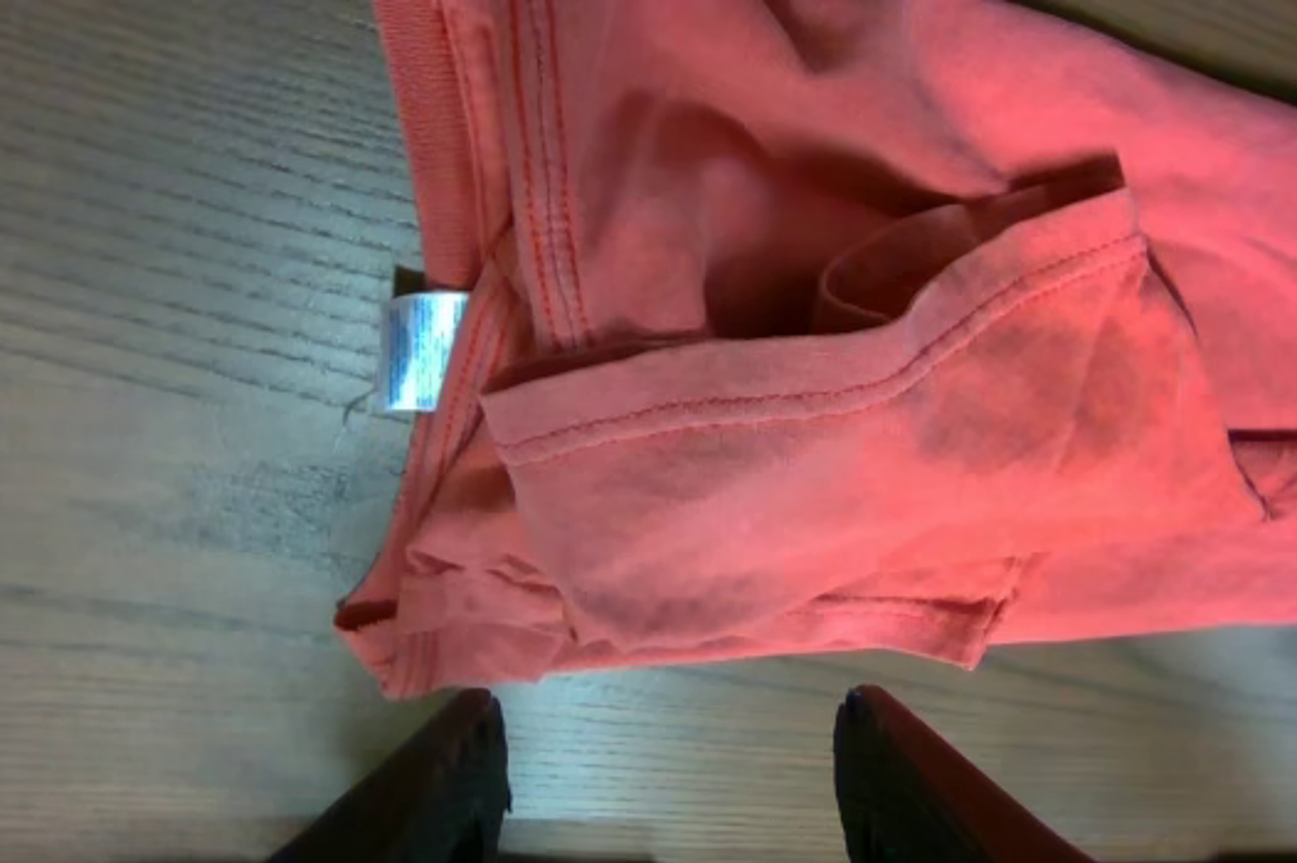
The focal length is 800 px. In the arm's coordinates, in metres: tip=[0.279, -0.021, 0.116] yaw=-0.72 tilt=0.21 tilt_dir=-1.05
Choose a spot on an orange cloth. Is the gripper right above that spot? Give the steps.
Orange cloth: at (953, 356)
Where the gripper would land: (588, 401)
Offset right in the picture ~ 0.084 m
Offset up in the picture ~ 0.002 m
Picture right, in the arm's axes = (cos(yaw), sin(yaw)) = (cos(-0.72), sin(-0.72)) = (0.752, -0.659)
Picture up, in the arm's axes = (-sin(yaw), cos(yaw)) = (0.659, 0.752)
Move = offset right * picture right + offset up * picture up = 0.084 * (0.752, -0.659) + 0.002 * (0.659, 0.752) = (0.064, -0.054) m
New position = tip + move = (0.279, -0.021) + (0.064, -0.054) = (0.343, -0.075) m
Distance to move = sqrt(0.064**2 + (-0.054)**2) = 0.084 m
Lined up (within 0.02 m)? 0.084 >= 0.02, so no
